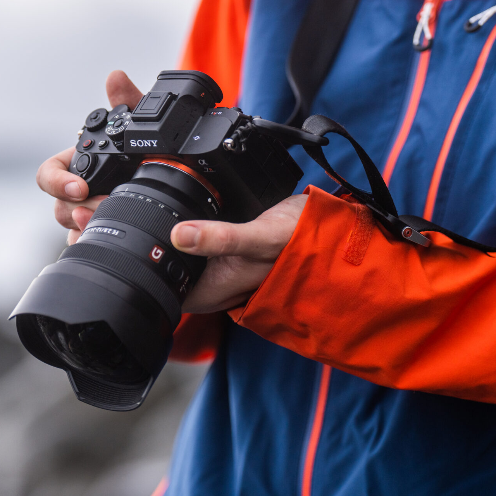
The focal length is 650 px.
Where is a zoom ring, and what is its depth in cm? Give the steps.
Pixel: (128, 272)
Endpoints: (76, 244), (180, 305)
Span in pixels = √((180 − 76)² + (305 − 244)²) = 121 px
Actual span ≈ 6.8 cm
Depth = focal length × actual span / span in pixels = 650 × 6.8 / 121 = 36.5 cm
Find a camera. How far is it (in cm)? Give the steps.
Pixel: (136, 225)
Endpoints: (68, 374), (222, 94)
Span in pixels = √((222 − 68)² + (374 − 94)²) = 320 px
Actual span ≈ 19.2 cm
Depth = focal length × actual span / span in pixels = 650 × 19.2 / 320 = 39.0 cm
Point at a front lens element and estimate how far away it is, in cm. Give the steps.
Pixel: (91, 349)
Endpoints: (35, 318), (146, 376)
Span in pixels = √((146 − 35)² + (376 − 318)²) = 125 px
Actual span ≈ 7.1 cm
Depth = focal length × actual span / span in pixels = 650 × 7.1 / 125 = 36.9 cm
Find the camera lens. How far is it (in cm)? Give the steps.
Pixel: (119, 288)
Endpoints: (73, 384), (180, 164)
Span in pixels = √((180 − 73)² + (384 − 164)²) = 245 px
Actual span ≈ 14.0 cm
Depth = focal length × actual span / span in pixels = 650 × 14.0 / 245 = 37.1 cm
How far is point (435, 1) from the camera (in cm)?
42.5
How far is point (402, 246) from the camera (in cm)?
36.1
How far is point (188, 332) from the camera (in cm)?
49.4
